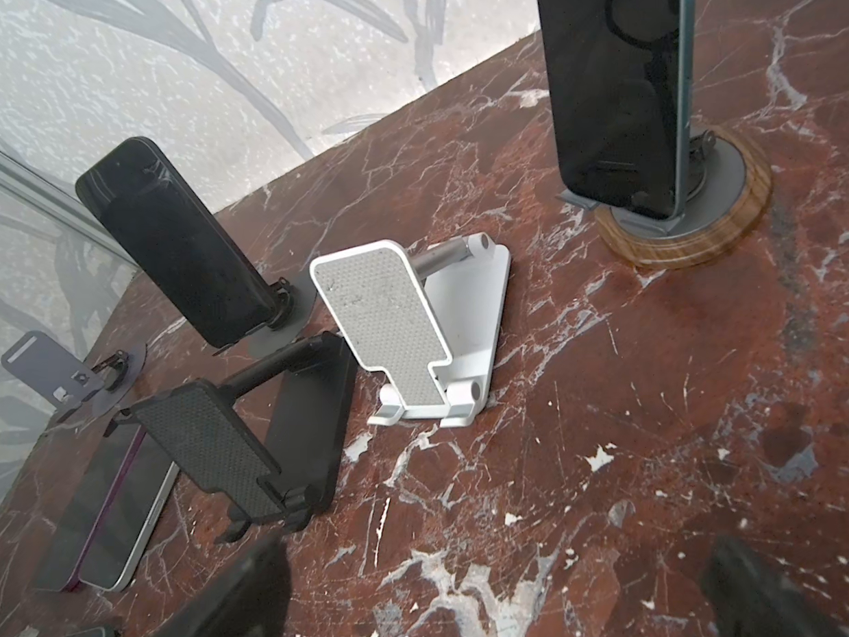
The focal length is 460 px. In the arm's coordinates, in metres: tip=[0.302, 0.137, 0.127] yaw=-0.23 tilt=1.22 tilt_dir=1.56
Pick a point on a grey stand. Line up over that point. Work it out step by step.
Grey stand: at (723, 190)
Where the gripper would land: (649, 620)
Error right in the picture ≈ 0.082 m
Error up in the picture ≈ 0.168 m
Picture right, in the arm's axes = (cos(yaw), sin(yaw)) = (cos(-0.23), sin(-0.23)) = (0.974, -0.228)
Picture up, in the arm's axes = (-sin(yaw), cos(yaw)) = (0.228, 0.974)
Move = error right × picture right + error up × picture up = 0.082 × (0.974, -0.228) + 0.168 × (0.228, 0.974) = (0.118, 0.145) m
Target = tip + move = (0.302, 0.137) + (0.118, 0.145) = (0.420, 0.282) m
Length of the move = √(0.118² + 0.145²) = 0.187 m
Lined up before the move (within 0.02 m)? 0.187 ≥ 0.02, so no
